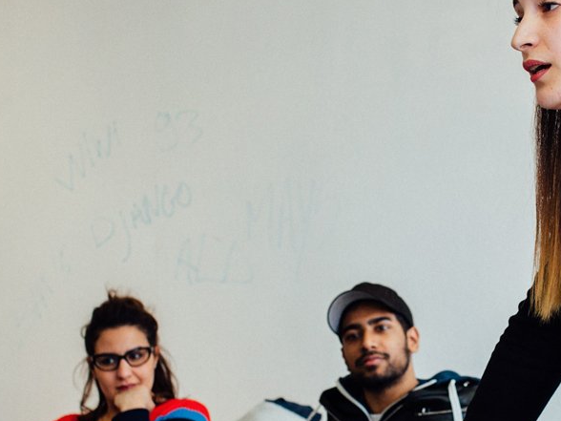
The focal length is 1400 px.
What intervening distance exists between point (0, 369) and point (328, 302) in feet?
4.70

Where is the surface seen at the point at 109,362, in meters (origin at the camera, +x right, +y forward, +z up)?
(-0.41, 3.43, -0.36)

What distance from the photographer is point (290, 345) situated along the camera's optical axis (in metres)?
4.42

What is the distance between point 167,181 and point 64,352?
2.39 ft

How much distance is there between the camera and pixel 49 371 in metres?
5.01

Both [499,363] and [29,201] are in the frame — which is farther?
[29,201]

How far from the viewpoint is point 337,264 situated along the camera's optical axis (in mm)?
4331

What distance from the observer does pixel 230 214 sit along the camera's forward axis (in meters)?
4.59

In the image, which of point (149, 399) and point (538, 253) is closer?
point (538, 253)

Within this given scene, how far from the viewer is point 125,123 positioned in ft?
16.1

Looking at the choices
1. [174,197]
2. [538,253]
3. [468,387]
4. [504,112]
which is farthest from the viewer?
[174,197]

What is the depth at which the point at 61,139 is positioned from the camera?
5057mm

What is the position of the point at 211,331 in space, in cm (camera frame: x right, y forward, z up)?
(-22, 460, -39)

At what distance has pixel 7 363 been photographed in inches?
202

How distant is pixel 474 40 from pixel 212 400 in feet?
4.74

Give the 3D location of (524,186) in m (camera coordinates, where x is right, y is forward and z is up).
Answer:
(0.70, 3.99, 0.07)

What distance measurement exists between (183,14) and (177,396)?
1277mm

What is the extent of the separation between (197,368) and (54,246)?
77 centimetres

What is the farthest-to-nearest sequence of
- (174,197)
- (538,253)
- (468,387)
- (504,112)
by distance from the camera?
(174,197) > (504,112) > (468,387) > (538,253)

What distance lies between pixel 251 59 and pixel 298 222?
1.89 feet

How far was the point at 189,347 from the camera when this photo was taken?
465 cm

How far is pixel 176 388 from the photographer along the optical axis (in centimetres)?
421

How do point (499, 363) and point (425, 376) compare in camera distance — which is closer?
point (499, 363)
